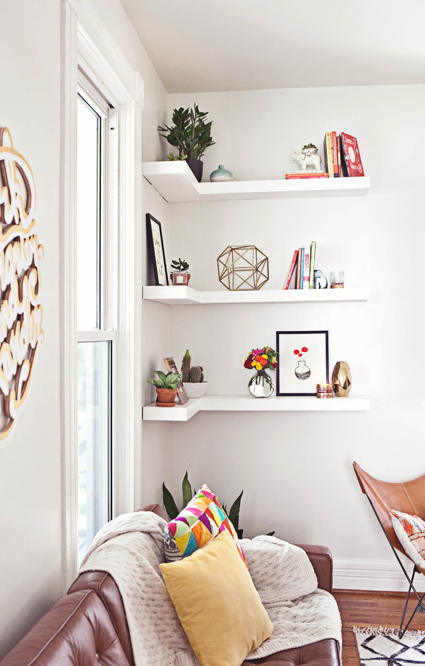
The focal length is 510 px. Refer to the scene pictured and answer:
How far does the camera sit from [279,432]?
3.03m

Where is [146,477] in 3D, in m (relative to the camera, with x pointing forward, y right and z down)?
(2.51, -0.32, 0.71)

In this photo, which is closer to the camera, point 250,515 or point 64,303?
point 64,303

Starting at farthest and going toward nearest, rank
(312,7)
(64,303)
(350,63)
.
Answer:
(350,63), (312,7), (64,303)

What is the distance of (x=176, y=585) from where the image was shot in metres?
1.55

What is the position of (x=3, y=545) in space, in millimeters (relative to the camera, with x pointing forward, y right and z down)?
(1200, -490, 499)

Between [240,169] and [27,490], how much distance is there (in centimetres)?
231

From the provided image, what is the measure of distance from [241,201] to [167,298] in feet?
3.08

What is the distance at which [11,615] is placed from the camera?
4.04ft

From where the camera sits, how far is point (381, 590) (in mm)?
2908

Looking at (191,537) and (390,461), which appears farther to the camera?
(390,461)

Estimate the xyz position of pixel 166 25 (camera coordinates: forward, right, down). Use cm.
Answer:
(230, -21, -138)

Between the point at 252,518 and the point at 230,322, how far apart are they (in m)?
1.16

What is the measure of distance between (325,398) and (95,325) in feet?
4.47

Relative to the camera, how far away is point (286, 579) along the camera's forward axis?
6.74 feet

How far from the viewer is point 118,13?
2.09 m

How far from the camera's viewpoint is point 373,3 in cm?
215

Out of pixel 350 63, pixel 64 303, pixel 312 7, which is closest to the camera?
pixel 64 303

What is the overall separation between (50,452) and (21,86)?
0.97 meters

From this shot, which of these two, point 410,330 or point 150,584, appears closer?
point 150,584

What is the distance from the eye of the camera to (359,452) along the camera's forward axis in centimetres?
298

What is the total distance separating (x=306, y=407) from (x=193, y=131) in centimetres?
161

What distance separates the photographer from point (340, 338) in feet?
9.78
